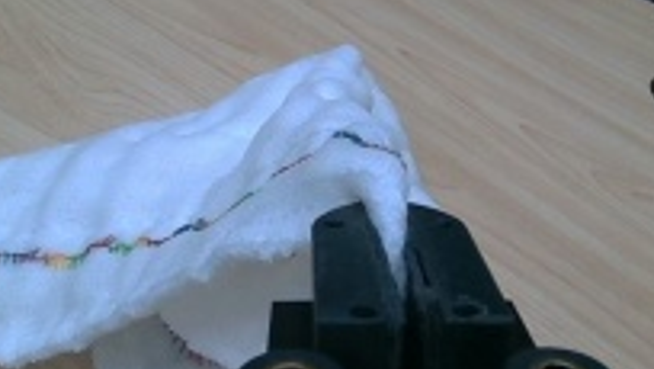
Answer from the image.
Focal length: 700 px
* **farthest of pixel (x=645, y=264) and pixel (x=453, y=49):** Pixel (x=453, y=49)
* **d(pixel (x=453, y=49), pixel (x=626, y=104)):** 9cm
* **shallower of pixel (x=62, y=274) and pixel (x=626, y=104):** Pixel (x=62, y=274)
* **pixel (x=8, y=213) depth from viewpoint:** 22cm
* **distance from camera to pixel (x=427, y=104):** 33cm
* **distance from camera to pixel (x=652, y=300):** 26cm
